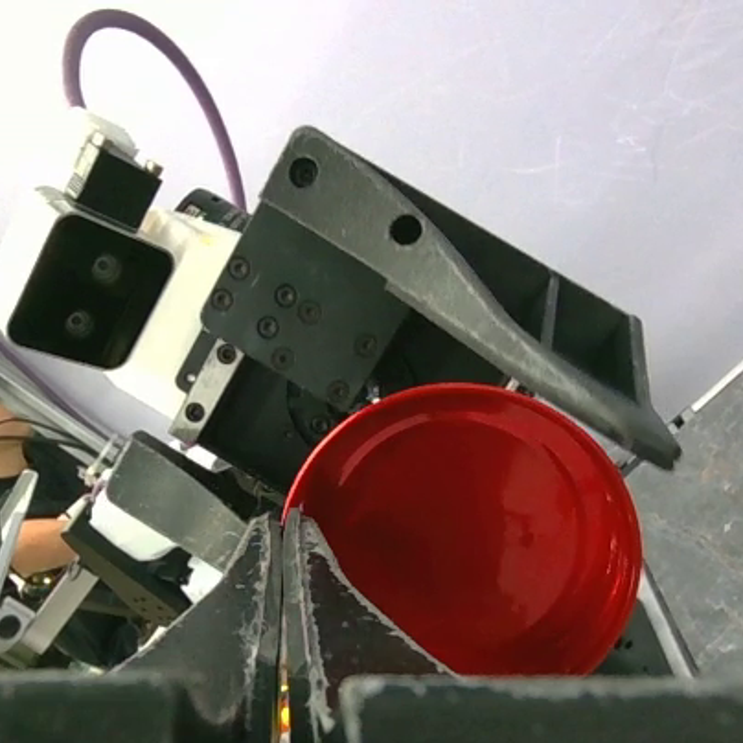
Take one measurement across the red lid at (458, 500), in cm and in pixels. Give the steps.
Physical size: about 6.5 cm
Edges: (357, 412), (616, 637)
Size in the image = sqrt((616 - 357)^2 + (637 - 412)^2) = 343 px
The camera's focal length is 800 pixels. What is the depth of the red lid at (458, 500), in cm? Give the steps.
Depth = focal length * physical size / size in the image = 800 * 6.5 / 343 = 15.2 cm
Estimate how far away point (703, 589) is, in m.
0.50
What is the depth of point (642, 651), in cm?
50.2
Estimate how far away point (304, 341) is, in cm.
22.3
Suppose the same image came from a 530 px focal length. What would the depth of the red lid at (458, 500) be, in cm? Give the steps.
Depth = focal length * physical size / size in the image = 530 * 6.5 / 343 = 10.0 cm
